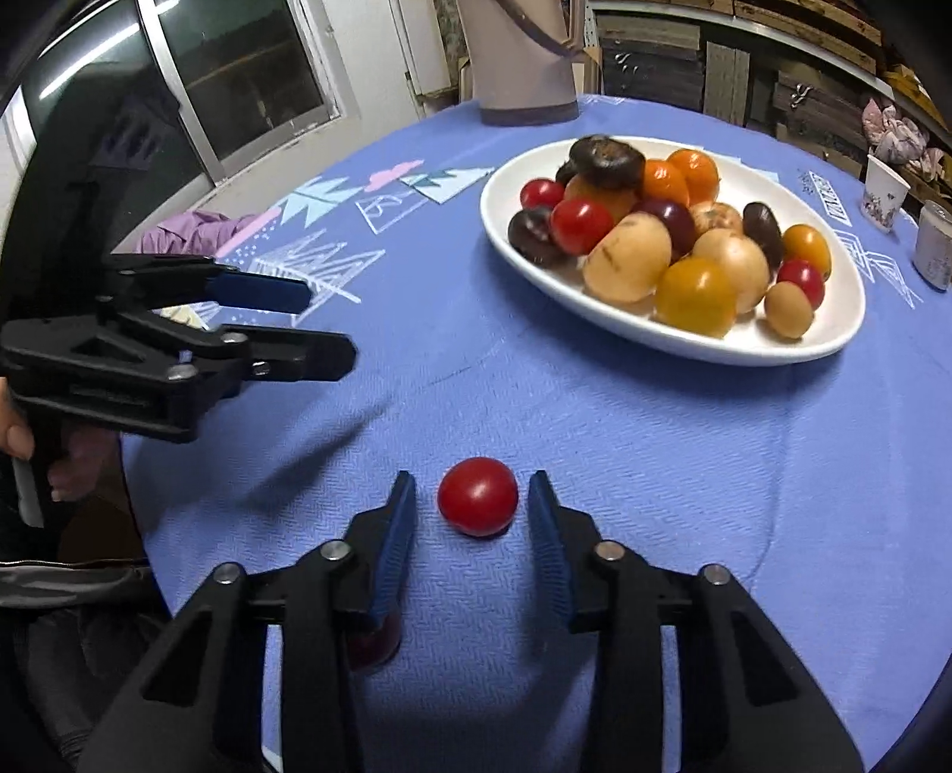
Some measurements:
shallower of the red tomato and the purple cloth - The red tomato
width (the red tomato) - 2.7 cm
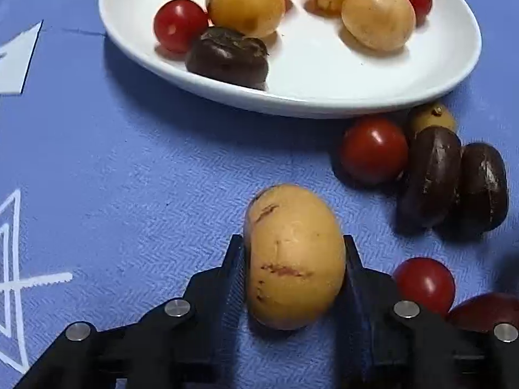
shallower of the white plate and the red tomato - The red tomato
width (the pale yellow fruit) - 3.1 cm
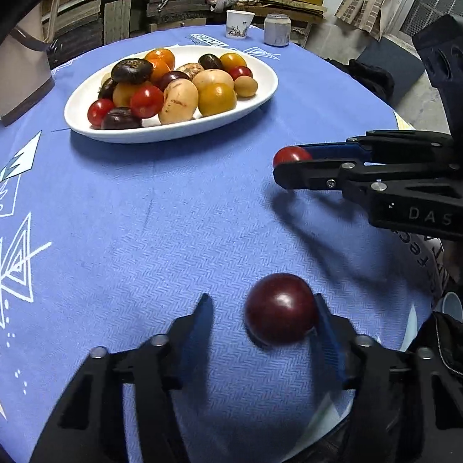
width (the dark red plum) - 3.7 cm
